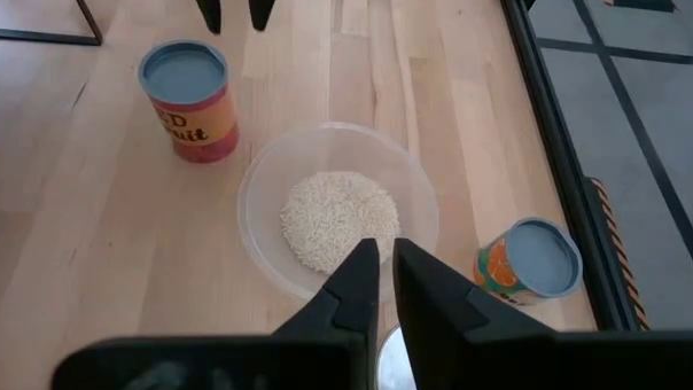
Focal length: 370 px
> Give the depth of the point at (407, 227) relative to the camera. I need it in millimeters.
331mm
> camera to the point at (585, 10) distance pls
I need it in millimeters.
2120mm
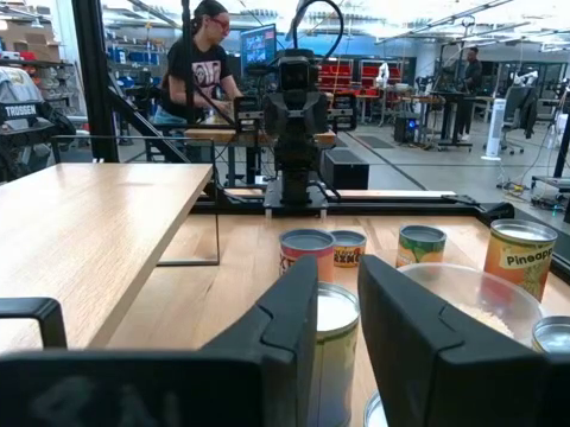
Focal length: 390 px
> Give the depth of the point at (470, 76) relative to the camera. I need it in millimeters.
4552mm
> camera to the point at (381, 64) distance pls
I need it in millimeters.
4637mm
